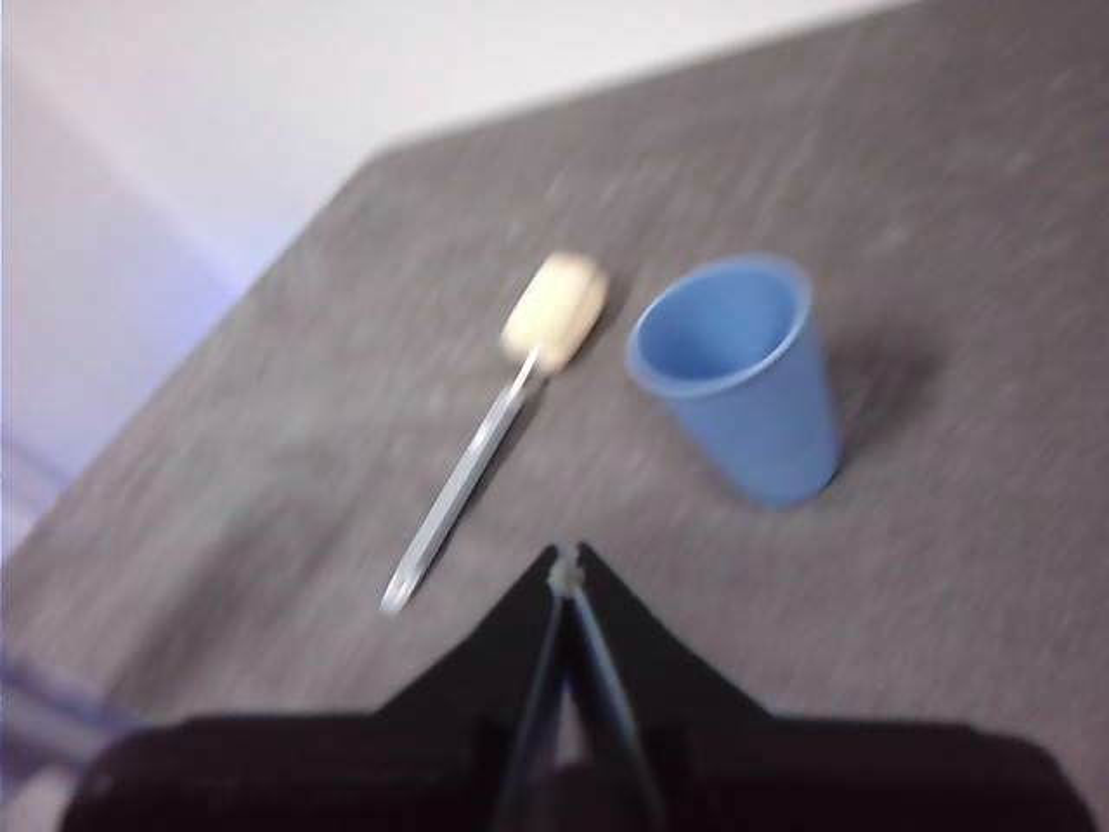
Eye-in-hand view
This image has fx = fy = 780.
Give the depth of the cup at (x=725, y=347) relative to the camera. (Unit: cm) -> 39.8 centimeters
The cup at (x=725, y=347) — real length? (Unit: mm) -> 120 millimeters
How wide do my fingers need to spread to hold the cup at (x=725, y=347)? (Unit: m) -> 0.075 meters
